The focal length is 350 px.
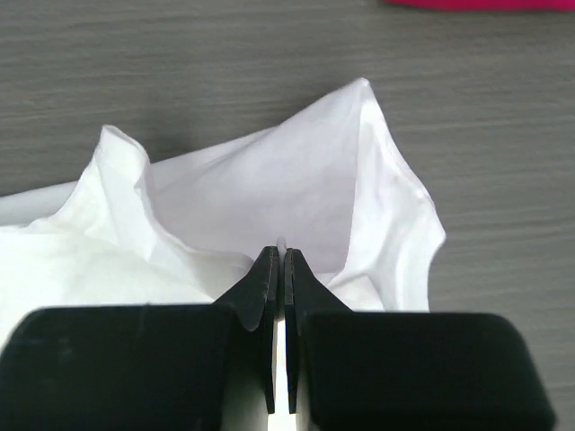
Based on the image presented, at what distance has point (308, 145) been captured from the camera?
0.256 metres

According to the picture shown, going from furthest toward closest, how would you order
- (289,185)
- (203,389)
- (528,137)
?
(528,137) → (289,185) → (203,389)

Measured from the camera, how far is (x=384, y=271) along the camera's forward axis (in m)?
0.262

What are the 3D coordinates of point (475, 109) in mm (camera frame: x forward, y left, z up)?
(276, -148, 83)

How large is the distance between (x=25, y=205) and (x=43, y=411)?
294mm

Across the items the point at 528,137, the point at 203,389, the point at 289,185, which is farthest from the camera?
the point at 528,137

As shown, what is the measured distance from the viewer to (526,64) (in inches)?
10.85

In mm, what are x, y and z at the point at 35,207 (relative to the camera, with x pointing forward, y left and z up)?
(263, 191, 5)

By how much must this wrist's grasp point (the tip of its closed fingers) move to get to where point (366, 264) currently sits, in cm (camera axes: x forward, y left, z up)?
(11.1, -6.0, -1.9)

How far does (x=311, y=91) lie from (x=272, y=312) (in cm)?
22.2

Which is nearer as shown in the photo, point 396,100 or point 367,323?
point 367,323

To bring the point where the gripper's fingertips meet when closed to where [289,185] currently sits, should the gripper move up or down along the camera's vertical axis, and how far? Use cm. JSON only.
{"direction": "up", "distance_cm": 4.0}

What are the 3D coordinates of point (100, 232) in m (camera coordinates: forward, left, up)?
(0.259, 0.140, -0.013)

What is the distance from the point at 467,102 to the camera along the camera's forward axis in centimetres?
27.6

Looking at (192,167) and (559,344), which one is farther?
(559,344)

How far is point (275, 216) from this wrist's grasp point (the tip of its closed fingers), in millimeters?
112

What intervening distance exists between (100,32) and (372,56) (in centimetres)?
20.5

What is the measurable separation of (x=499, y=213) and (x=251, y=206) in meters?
0.201

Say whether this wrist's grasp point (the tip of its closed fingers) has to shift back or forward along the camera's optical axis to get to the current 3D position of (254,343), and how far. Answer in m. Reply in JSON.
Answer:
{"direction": "back", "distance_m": 0.105}

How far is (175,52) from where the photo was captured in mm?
262

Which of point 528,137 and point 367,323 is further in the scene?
point 528,137

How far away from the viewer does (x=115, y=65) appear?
0.854 feet

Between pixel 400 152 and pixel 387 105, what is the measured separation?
3.8cm

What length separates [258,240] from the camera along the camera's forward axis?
263 mm

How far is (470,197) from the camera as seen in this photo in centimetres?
28.2

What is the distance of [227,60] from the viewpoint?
0.264 m

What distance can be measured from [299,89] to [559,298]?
0.905 ft
